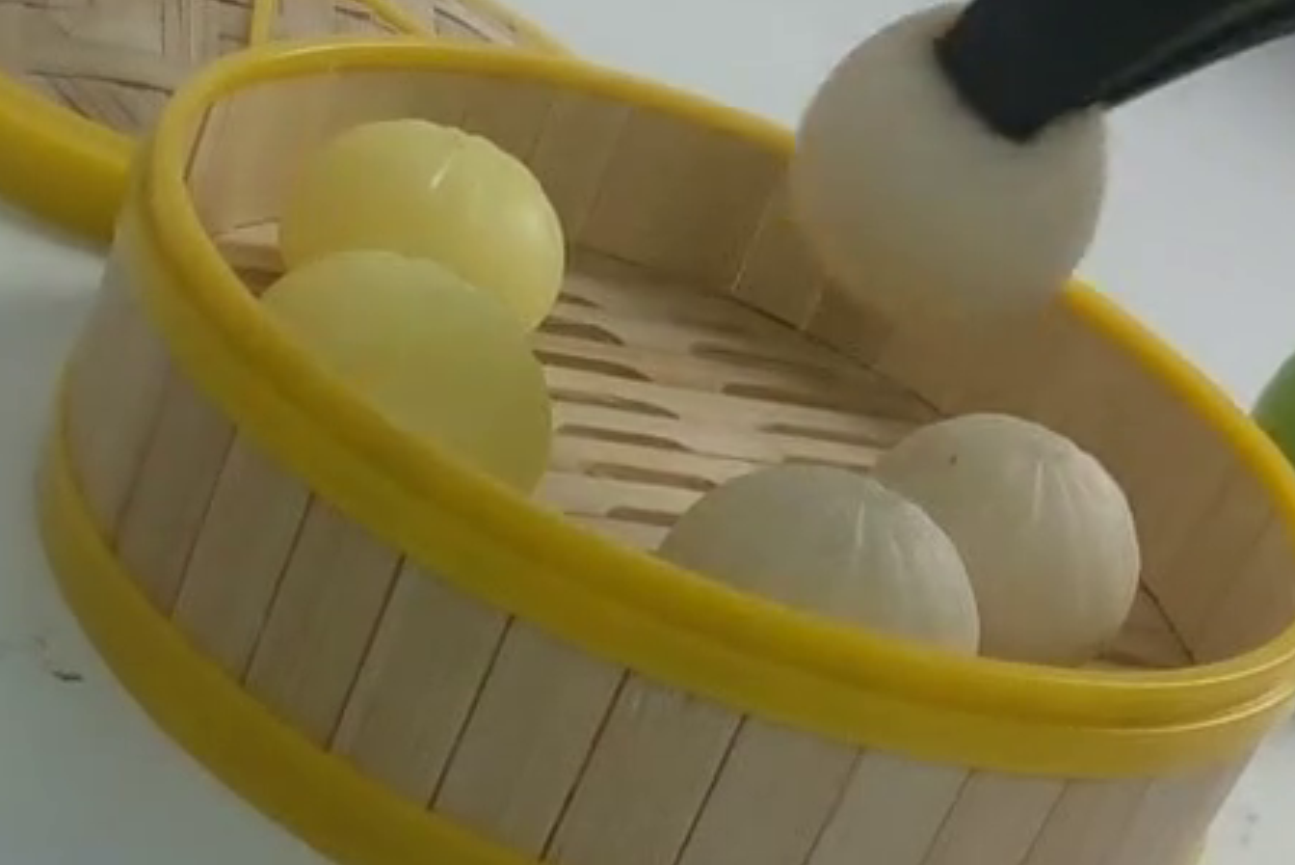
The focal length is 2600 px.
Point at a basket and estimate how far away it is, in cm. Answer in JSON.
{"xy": [799, 820], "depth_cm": 37.8}
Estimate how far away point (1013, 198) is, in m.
0.443
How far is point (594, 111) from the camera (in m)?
0.548
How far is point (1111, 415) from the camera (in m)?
0.520
